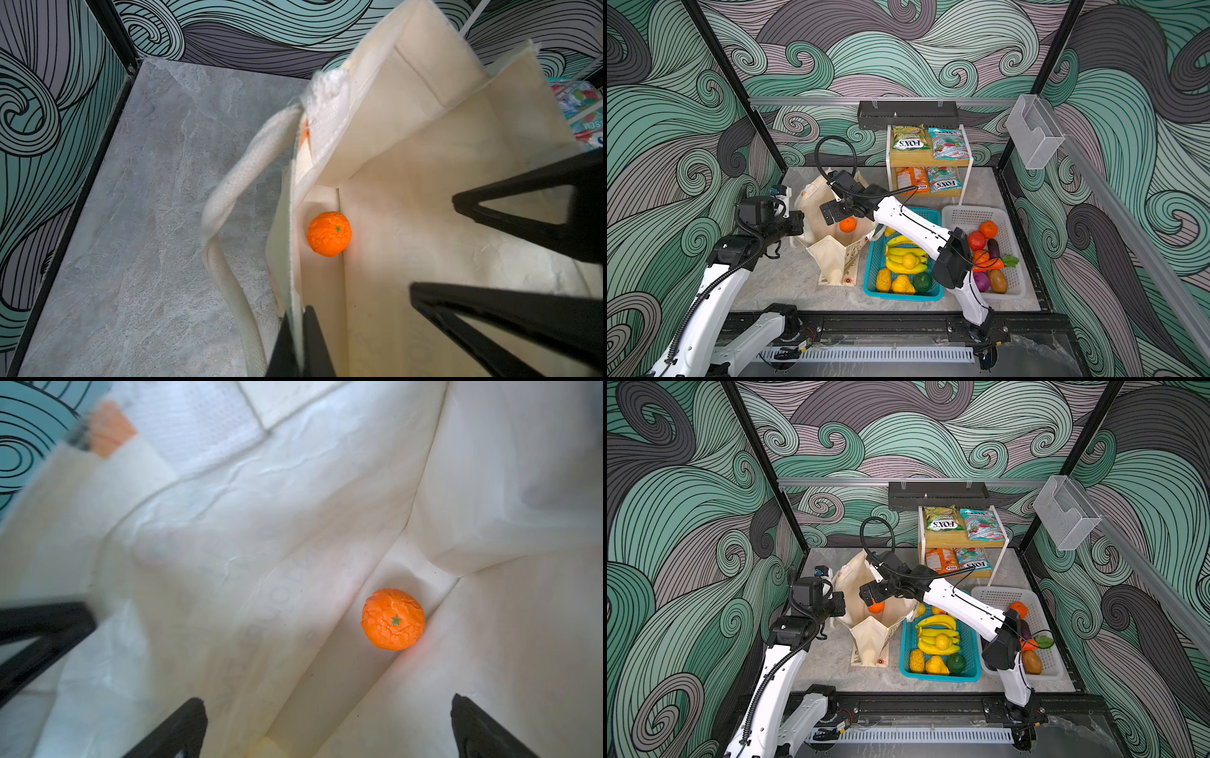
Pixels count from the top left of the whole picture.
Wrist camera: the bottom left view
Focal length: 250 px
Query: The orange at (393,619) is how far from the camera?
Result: approx. 10.4 inches
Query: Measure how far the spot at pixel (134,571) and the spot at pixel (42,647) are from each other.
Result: approx. 1.6 inches
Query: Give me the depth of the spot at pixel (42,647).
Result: approx. 4.4 inches
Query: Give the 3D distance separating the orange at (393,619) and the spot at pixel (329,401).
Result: approx. 8.7 inches
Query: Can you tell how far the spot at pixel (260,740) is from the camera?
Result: approx. 12.4 inches
